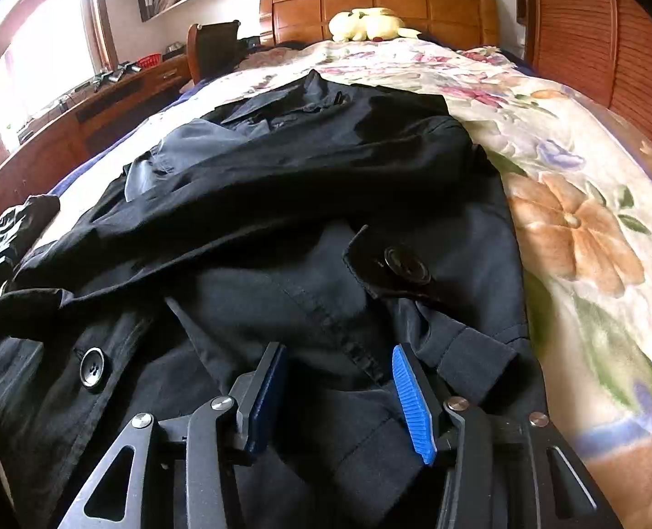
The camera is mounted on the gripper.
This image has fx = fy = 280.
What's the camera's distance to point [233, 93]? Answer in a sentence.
Point [233, 93] sits 76.4 cm from the camera.
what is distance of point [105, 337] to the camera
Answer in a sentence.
The camera sees point [105, 337] at a depth of 13.1 cm.
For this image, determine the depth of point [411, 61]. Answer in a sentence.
Point [411, 61] lies at roughly 84.7 cm from the camera.
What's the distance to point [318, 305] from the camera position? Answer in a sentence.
In camera coordinates, point [318, 305] has a depth of 13.3 cm.
